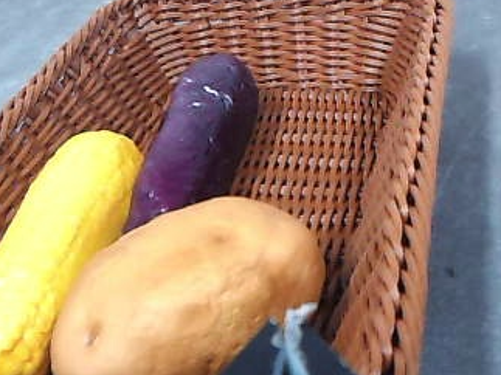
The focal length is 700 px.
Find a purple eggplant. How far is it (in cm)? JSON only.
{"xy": [205, 134], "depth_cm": 30.7}
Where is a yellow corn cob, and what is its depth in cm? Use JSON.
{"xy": [73, 206], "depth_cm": 27.0}
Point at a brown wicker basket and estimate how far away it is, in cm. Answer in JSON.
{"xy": [346, 55], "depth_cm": 38.4}
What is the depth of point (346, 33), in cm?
37.9
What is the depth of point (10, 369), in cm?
22.8
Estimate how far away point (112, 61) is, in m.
0.376
